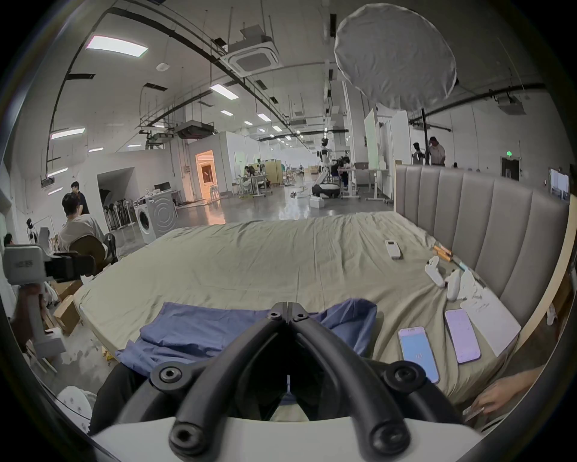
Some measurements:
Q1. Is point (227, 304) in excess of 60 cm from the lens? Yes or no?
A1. No

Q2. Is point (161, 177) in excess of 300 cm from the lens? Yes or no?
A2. Yes

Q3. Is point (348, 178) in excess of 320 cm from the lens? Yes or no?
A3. Yes

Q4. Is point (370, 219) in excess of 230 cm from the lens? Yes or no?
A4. No

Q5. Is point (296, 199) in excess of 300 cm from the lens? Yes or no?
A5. Yes

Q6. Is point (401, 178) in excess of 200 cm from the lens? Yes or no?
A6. No

